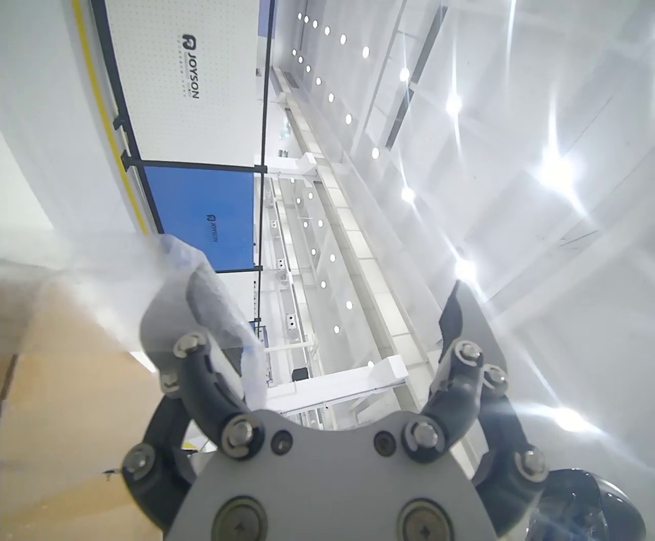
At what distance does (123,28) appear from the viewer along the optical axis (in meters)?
1.352

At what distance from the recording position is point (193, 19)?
4.664ft

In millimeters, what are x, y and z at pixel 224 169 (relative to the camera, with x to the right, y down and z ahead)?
(-1010, -921, 2203)

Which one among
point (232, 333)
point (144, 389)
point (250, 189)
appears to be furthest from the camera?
point (250, 189)

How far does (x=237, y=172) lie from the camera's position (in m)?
2.261

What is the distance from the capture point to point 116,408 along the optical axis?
0.702 ft

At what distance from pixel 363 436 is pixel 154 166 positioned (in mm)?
2676

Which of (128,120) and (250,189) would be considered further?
(250,189)

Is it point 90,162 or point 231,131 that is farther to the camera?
point 231,131

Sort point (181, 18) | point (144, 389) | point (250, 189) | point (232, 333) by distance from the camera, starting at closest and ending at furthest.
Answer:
point (232, 333)
point (144, 389)
point (181, 18)
point (250, 189)

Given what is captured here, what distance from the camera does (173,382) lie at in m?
0.077

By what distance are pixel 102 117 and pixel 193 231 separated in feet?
4.009

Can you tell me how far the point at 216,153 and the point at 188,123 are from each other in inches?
11.54

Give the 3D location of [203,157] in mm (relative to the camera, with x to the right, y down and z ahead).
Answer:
(-1138, -985, 2077)

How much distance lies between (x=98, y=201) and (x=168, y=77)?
3.232 feet

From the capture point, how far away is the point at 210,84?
1.714 metres

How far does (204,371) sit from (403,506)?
0.206 feet

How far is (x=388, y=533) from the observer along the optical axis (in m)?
0.045

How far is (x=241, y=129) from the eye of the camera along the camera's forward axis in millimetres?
1998

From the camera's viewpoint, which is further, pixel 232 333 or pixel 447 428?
pixel 232 333

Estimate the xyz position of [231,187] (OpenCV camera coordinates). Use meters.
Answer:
(-1.003, -0.809, 2.349)

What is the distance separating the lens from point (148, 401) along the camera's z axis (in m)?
0.284

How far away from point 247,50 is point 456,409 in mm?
2318
